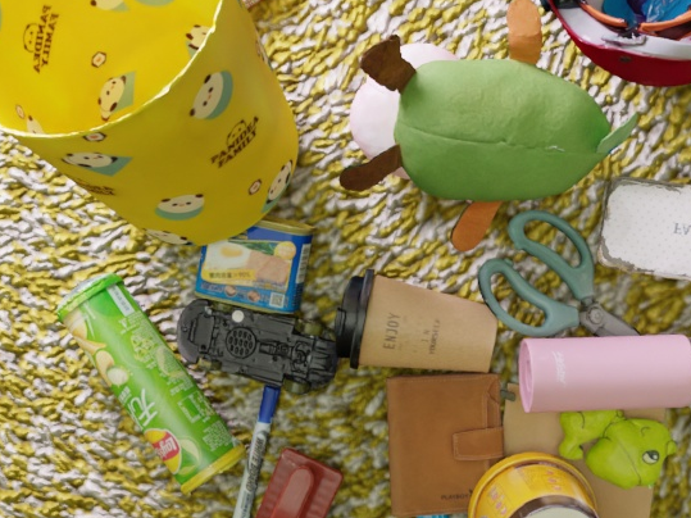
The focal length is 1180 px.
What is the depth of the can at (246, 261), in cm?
109.5
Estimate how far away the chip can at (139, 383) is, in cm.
110.8
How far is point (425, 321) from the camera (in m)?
1.02
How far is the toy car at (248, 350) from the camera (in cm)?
110.7
